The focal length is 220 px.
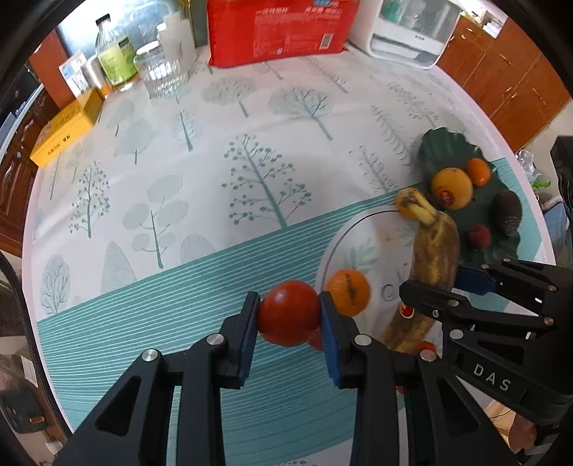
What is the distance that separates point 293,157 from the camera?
0.776ft

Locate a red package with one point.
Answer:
(282, 28)

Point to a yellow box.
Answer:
(66,132)

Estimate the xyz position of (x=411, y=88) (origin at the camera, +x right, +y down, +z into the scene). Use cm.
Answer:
(26.3, -32.3, 31.9)

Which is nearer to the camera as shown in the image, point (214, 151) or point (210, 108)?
point (214, 151)

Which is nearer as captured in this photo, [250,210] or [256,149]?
[250,210]

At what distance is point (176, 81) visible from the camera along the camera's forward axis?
26.8 centimetres

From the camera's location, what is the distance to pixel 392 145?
0.26 metres

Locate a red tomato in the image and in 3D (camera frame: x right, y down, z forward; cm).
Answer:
(289, 313), at (0.2, 3.5, 10.5)

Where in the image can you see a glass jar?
[161, 70]

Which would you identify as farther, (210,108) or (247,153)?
(210,108)

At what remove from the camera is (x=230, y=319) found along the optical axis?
0.10m

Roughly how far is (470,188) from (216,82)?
0.40 meters

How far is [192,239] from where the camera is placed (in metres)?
0.20

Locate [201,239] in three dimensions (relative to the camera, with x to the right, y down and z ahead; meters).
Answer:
(-0.081, -0.004, 0.202)

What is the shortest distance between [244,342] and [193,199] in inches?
6.96

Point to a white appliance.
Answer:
[411, 32]

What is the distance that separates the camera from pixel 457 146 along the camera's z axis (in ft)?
0.83

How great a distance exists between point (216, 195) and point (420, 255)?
0.632 ft

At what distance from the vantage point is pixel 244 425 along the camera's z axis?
0.500 feet

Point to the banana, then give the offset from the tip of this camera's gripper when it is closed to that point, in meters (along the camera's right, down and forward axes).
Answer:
[434,251], offset (0.095, -0.030, -0.014)

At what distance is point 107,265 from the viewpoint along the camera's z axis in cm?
18.5

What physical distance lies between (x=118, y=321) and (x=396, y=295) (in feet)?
0.95
